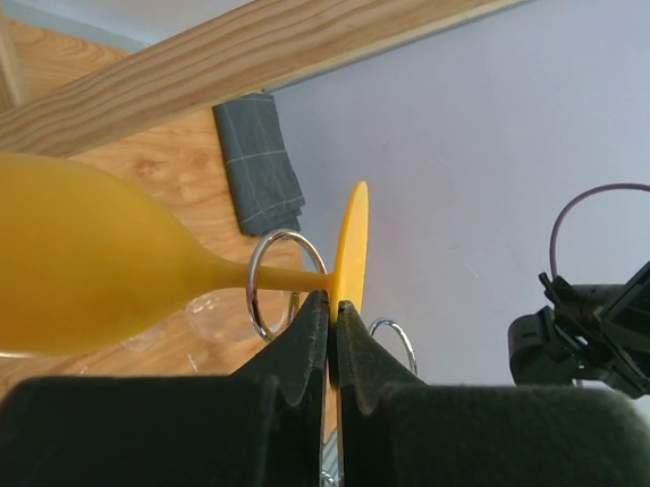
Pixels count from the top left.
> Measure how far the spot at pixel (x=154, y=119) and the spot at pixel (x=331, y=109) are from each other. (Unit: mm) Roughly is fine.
About 629 millimeters.
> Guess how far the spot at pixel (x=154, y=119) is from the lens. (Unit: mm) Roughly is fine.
About 309 millimeters.
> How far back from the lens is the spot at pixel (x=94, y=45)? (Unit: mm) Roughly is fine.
About 527 millimeters.
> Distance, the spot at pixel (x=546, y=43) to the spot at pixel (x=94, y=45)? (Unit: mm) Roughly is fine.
About 688 millimeters.
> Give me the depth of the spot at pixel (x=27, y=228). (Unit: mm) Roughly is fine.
About 141 millimeters.
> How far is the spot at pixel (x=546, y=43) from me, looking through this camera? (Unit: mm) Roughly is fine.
About 737 millimeters.
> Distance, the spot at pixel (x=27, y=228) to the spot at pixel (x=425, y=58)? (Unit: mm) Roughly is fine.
About 802 millimeters.
